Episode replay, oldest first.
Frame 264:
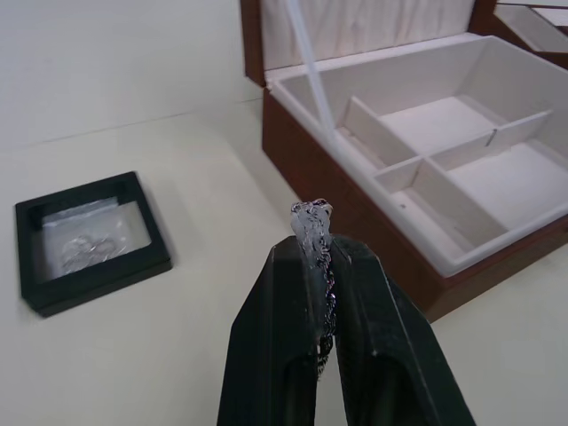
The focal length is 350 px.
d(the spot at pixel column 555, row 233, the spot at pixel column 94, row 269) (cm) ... 23.5
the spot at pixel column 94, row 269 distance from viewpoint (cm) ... 17.8
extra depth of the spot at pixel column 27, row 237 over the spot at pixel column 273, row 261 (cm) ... 10.9
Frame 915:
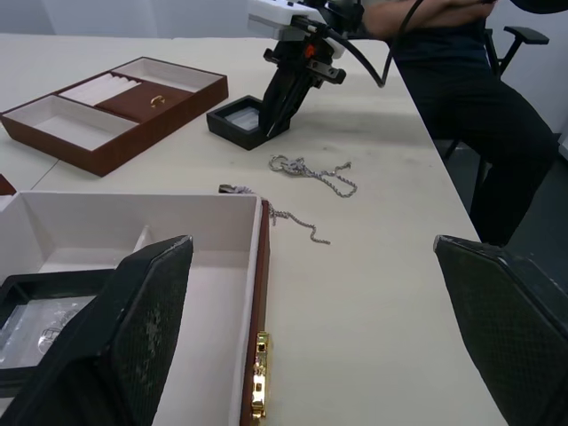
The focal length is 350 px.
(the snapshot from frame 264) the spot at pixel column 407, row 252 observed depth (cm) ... 15.5
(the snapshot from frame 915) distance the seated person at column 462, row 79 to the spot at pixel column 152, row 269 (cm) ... 102.9
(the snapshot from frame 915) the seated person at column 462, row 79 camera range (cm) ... 90.4
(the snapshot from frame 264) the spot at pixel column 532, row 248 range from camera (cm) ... 17.0
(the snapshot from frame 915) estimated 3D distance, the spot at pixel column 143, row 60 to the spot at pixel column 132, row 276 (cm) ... 52.2
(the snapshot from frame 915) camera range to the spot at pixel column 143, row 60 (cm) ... 50.1
